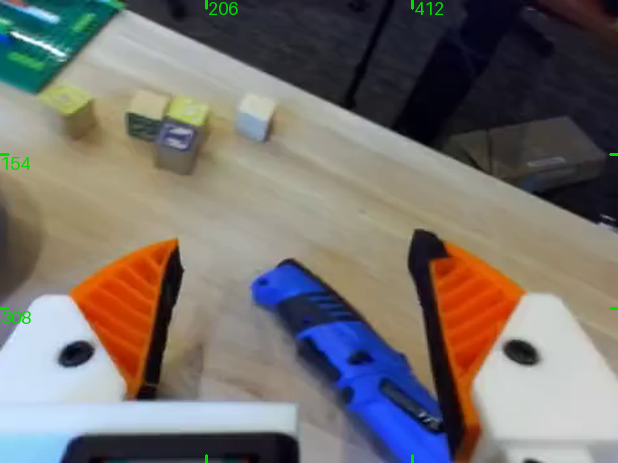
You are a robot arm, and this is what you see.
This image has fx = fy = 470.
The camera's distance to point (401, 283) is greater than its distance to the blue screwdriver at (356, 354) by 8.8 cm.
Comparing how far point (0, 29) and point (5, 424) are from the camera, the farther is point (0, 29).
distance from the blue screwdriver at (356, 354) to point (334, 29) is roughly 202.2 cm
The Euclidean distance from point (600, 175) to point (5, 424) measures 228.7 cm.
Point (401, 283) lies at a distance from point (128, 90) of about 31.8 cm.
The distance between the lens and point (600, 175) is 198.5 cm.
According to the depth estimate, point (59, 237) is 35.0 cm from the camera.
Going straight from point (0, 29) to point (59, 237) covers 24.6 cm.
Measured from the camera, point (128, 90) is 45.4 cm away.
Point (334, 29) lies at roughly 208.5 cm from the camera.
